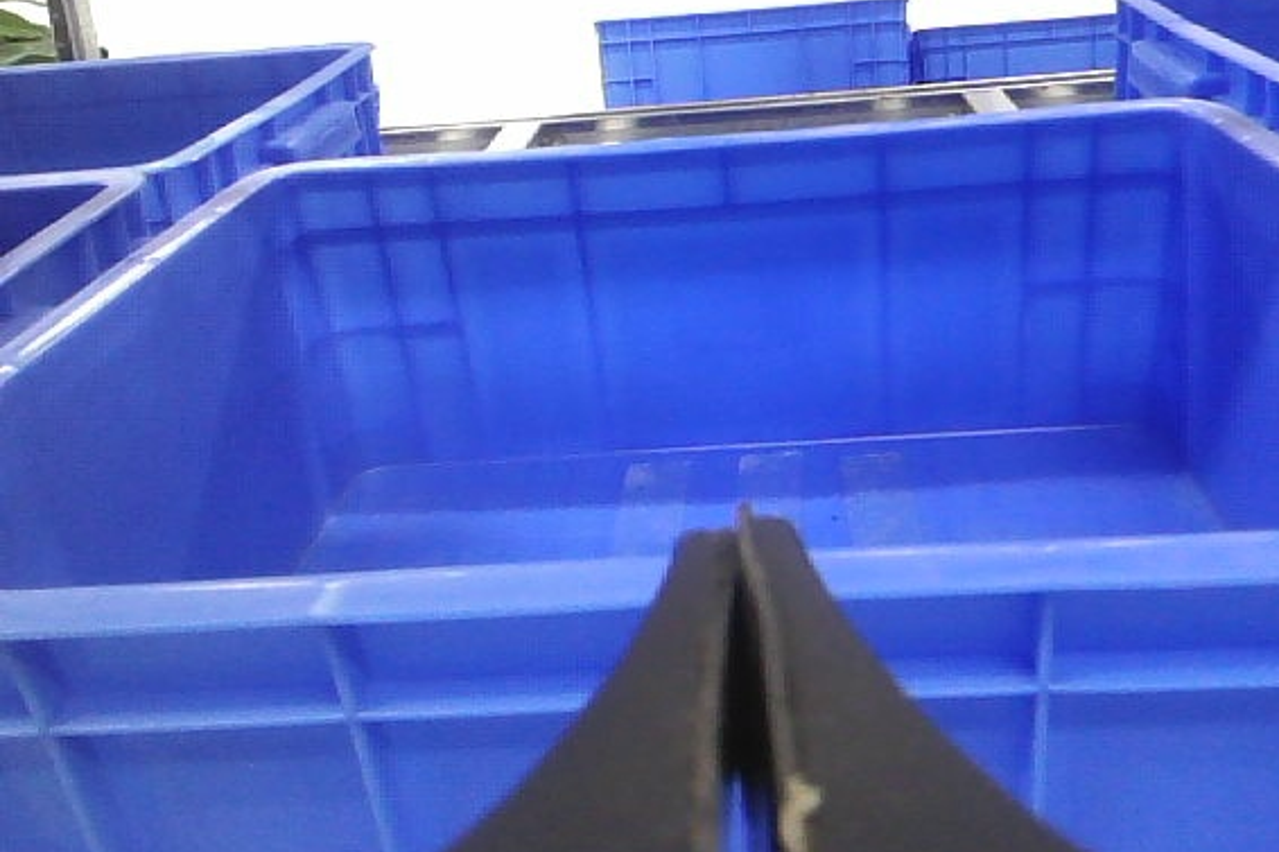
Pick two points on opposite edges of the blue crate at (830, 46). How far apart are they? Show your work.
Actual span ≈ 42.7 cm
Edges: (602, 65), (906, 41)
Span in the image = √((906 - 602)² + (65 - 41)²) = 305 px
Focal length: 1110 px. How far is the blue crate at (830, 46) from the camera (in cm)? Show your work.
Distance = focal length × actual span / span in the image = 1110 × 42.7 / 305 = 155.4 cm
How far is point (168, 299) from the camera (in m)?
0.415
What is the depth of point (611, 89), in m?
1.562
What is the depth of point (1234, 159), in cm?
44.1
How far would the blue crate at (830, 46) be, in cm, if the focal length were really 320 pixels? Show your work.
Distance = focal length × actual span / span in the image = 320 × 42.7 / 305 = 44.8 cm
